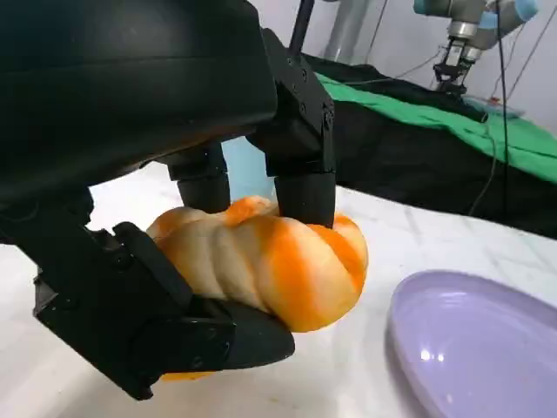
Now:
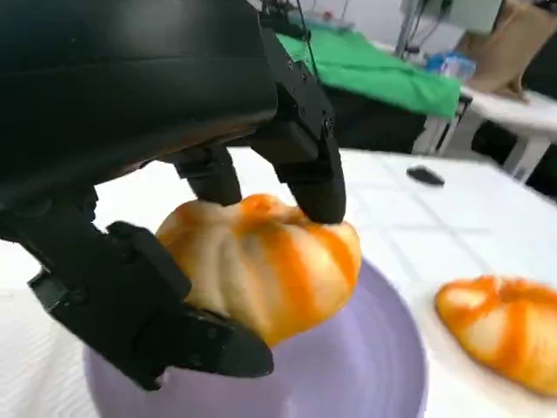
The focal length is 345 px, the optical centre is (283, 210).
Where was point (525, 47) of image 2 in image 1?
out of view
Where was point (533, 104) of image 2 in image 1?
out of view
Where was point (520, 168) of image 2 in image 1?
out of view
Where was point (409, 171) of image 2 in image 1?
out of view
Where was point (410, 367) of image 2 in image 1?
out of view
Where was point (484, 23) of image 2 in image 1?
out of view
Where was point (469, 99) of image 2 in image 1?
out of view
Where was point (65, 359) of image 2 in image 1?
[353, 356]
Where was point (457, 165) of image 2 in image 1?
out of view
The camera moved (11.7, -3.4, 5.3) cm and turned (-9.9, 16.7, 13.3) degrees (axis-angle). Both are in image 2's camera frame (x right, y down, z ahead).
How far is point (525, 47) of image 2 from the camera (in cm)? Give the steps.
Same point in image 1: out of view, so can't triangulate
Estimated depth ≈ 92.4 cm
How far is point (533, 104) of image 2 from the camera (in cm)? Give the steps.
Same point in image 1: out of view, so can't triangulate
Estimated depth ≈ 101.0 cm
